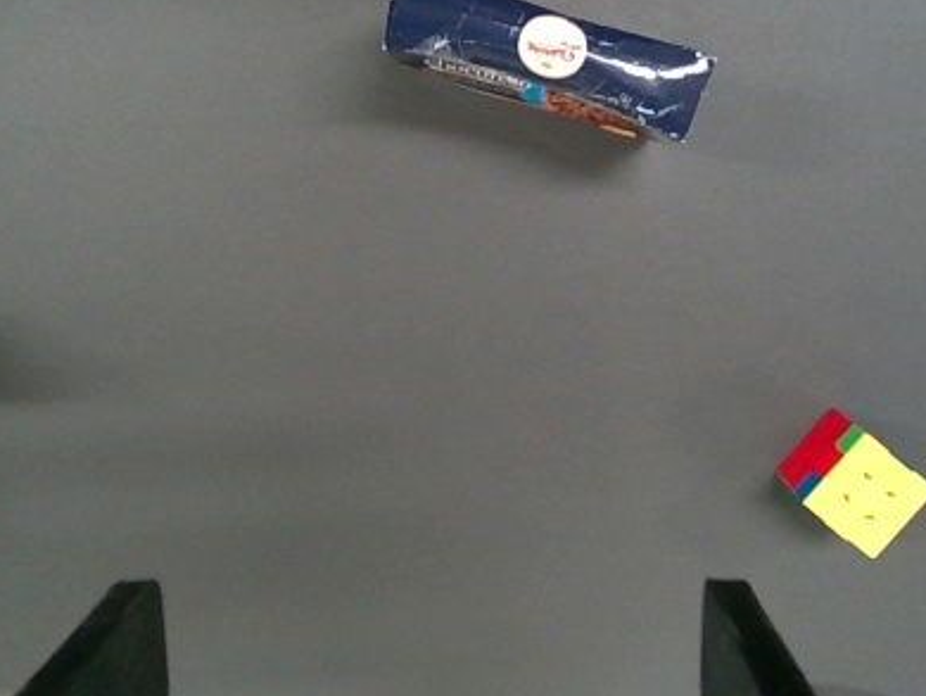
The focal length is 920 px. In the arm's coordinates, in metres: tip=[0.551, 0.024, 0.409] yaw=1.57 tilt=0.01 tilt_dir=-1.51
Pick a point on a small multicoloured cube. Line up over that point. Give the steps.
Small multicoloured cube: at (841, 471)
Going straight down, the gripper lands at: (475, 282)
Error right in the image ≈ 0.211 m
Error up in the image ≈ -0.109 m
Image right, in the arm's axes = (cos(yaw), sin(yaw)) = (cos(1.57), sin(1.57)) = (0.001, 1.000)
Image up, in the arm's axes = (-sin(yaw), cos(yaw)) = (-1.000, 0.001)
Move = error right × image right + error up × image up = 0.211 × (0.001, 1.000) + (-0.109) × (-1.000, 0.001) = (0.109, 0.211) m
Target = tip + move = (0.551, 0.024) + (0.109, 0.211) = (0.660, 0.235) m
Distance to move = √(0.109² + 0.211²) = 0.237 m
Lined up to begin with (within 0.02 m)? 0.237 ≥ 0.02, so no
